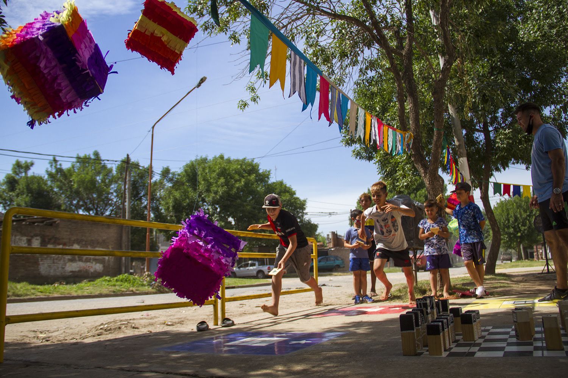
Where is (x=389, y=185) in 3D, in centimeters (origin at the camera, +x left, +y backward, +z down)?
(-364, -1477, -14)

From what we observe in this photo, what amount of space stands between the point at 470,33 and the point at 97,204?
1741 inches

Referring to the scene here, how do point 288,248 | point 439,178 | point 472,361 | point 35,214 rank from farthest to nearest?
point 439,178 → point 288,248 → point 35,214 → point 472,361

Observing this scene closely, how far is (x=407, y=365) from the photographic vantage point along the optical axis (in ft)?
7.73

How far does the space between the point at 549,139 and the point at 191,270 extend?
335cm

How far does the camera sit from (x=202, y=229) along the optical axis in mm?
3650

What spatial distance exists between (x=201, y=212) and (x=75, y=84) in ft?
4.70

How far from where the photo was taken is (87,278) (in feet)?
79.9

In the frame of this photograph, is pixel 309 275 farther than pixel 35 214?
Yes

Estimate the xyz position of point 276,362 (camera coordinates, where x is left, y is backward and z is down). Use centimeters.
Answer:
(4, -272, 111)

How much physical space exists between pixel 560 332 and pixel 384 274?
12.0ft

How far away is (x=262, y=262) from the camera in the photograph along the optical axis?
34656 millimetres

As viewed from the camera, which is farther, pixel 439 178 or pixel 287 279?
pixel 287 279

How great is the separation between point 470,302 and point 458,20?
599 centimetres

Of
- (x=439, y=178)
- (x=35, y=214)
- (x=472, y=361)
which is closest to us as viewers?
(x=472, y=361)

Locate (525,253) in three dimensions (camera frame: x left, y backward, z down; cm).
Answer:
(-3853, -6812, 1035)

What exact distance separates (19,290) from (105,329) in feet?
39.0

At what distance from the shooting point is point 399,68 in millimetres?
10148

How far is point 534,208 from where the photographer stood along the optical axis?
14.6ft

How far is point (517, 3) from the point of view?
43.9 feet

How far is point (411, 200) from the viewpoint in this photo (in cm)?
977

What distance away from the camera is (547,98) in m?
12.6

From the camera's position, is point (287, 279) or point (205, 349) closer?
point (205, 349)
